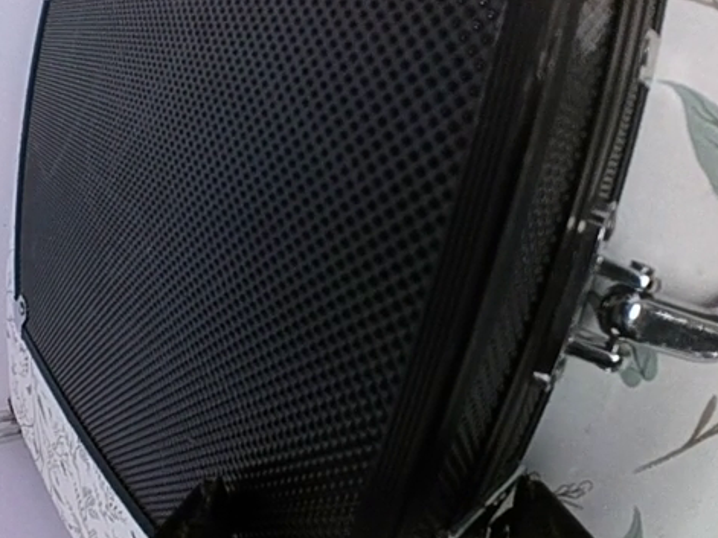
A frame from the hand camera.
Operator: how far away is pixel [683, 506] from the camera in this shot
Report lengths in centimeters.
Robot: 9.4
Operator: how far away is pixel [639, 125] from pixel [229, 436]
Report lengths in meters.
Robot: 0.104
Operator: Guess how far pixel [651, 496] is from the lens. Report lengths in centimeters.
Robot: 9.9
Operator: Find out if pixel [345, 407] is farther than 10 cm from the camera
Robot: no
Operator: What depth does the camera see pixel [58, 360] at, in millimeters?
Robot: 162
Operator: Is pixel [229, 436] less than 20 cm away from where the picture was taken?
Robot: yes
